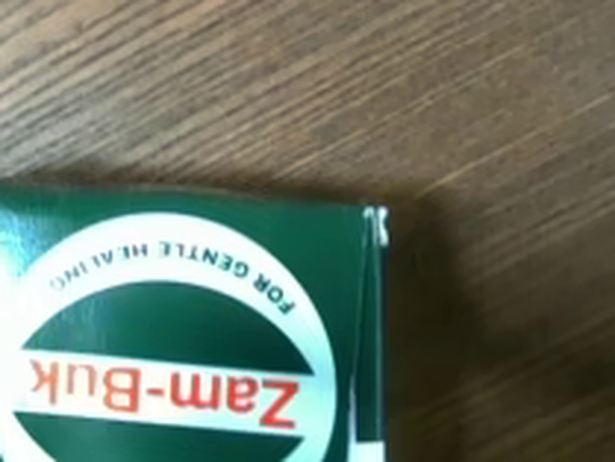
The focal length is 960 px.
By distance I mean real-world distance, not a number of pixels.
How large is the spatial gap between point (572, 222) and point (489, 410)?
3.7 cm

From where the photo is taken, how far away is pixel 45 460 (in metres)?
0.154

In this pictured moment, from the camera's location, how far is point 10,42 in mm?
177

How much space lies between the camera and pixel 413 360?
0.580 ft

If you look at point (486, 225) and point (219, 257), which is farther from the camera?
point (486, 225)

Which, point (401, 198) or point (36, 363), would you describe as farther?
point (401, 198)

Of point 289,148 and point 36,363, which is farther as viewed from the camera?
point 289,148

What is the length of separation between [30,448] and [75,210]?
1.55 inches

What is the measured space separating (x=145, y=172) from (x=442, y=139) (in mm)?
55

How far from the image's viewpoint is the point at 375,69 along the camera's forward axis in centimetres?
17.4

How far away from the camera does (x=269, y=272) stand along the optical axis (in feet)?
0.493

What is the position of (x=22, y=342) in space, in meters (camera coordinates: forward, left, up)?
(0.154, 0.046, -0.018)

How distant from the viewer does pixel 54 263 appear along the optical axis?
0.501ft

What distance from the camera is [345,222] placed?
15.0 cm

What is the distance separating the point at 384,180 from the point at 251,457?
0.182 feet

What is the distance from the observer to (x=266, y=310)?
5.92 inches

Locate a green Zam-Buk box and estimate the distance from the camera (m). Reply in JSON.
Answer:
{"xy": [180, 389], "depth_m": 0.152}

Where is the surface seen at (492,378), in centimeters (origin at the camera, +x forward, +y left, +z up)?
(17.6, -3.4, -2.7)
